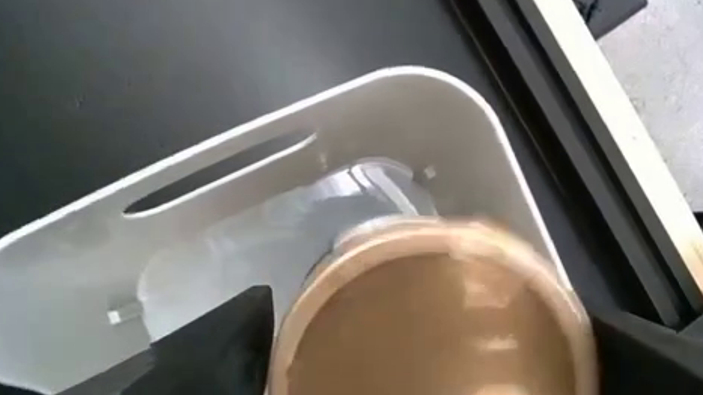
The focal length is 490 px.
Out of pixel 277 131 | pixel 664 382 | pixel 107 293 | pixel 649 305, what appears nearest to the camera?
pixel 664 382

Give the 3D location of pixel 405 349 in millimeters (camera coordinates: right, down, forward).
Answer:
(9, 26, 81)

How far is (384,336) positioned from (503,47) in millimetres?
168

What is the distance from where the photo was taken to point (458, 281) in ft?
0.27

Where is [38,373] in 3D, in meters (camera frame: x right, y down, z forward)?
(-0.083, 0.047, 0.128)

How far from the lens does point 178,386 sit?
0.212 ft

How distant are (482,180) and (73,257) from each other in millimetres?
118

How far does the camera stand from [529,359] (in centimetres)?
8.2

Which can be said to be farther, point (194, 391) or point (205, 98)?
point (205, 98)

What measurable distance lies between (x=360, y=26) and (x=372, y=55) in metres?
0.01

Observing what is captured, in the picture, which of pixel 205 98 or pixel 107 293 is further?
pixel 205 98

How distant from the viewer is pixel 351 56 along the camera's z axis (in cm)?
20.8

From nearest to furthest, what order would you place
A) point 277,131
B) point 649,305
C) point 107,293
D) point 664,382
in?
point 664,382, point 277,131, point 107,293, point 649,305

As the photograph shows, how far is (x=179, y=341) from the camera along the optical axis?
7.7 centimetres

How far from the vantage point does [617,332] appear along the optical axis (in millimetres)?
79

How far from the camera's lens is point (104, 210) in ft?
0.39

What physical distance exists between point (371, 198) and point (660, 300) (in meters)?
0.13

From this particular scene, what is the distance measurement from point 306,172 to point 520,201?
0.07m

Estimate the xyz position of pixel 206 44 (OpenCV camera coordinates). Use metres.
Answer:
(-0.059, -0.062, 0.205)

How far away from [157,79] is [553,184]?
6.78 inches

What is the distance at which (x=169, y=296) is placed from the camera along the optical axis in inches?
7.30

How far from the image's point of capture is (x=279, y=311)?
185 millimetres
